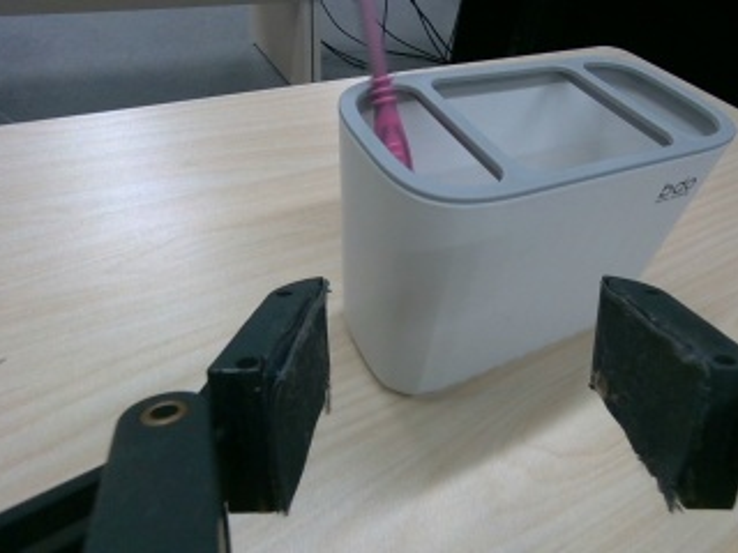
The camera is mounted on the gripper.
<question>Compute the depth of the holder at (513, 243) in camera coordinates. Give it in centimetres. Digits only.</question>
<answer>16.8</answer>
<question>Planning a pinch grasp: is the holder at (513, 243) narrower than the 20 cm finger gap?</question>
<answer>Yes.</answer>
